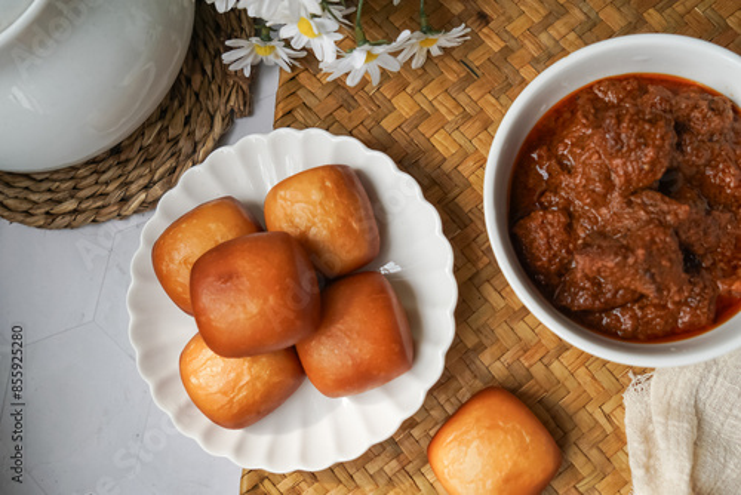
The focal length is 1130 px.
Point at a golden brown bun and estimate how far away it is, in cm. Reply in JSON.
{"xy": [255, 295], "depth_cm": 59.2}
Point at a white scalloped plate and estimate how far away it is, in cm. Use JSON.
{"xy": [306, 411], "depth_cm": 65.3}
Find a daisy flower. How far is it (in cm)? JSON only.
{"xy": [366, 61], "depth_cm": 62.3}
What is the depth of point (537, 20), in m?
0.651
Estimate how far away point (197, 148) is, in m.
0.686
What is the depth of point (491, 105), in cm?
65.4
